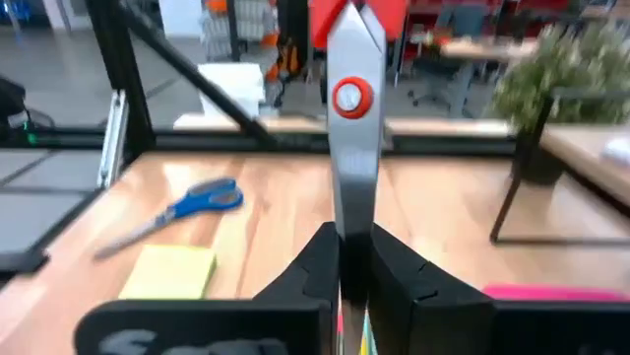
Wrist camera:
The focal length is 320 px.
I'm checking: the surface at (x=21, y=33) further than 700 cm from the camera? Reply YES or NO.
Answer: NO.
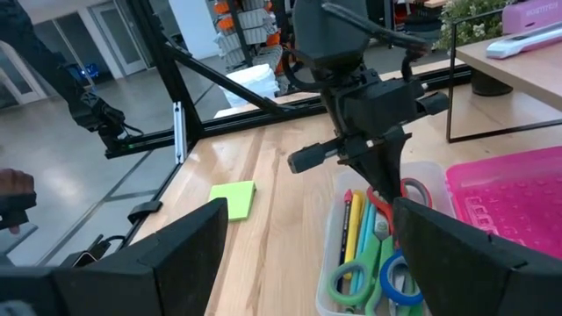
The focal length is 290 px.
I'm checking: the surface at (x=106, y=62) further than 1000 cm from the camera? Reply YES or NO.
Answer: NO.
